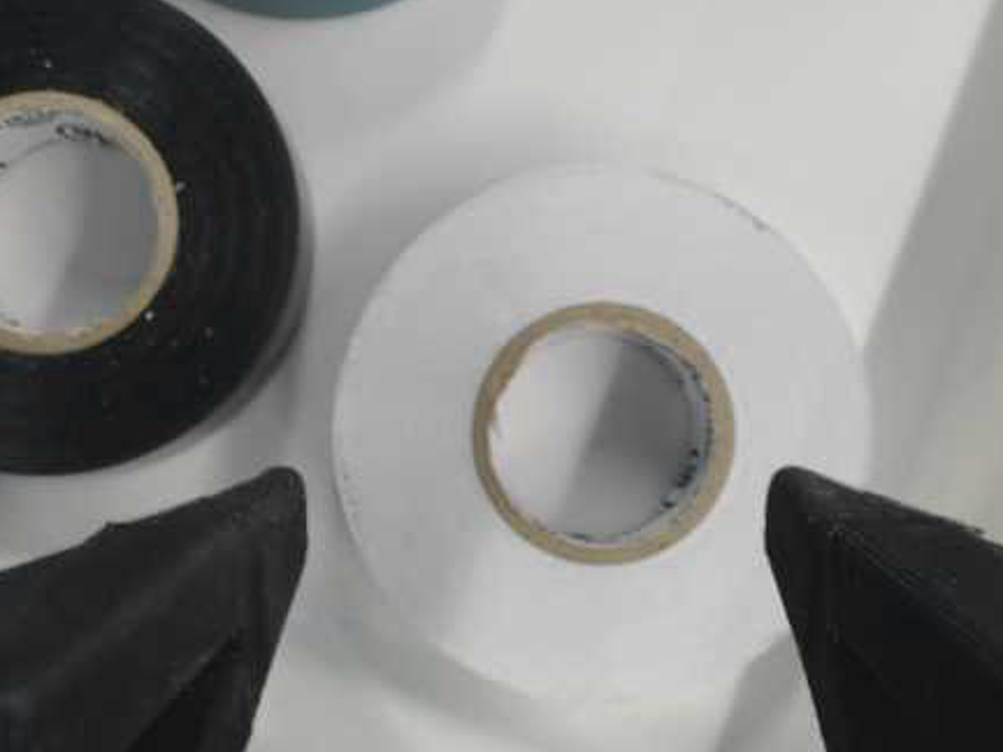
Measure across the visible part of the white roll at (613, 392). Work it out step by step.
True size: about 7.4 cm
Opposite edges: (476, 668), (713, 195)
Size in the image = sqrt((713 - 476)^2 + (668 - 195)^2) = 529 px
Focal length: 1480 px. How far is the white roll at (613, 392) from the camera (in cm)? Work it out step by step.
Depth = focal length * true size / size in the image = 1480 * 7.4 / 529 = 20.7 cm
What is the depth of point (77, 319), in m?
0.224
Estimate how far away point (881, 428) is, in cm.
22.7
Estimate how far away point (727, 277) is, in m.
0.207
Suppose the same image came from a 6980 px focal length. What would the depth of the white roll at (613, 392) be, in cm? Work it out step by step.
Depth = focal length * true size / size in the image = 6980 * 7.4 / 529 = 97.6 cm
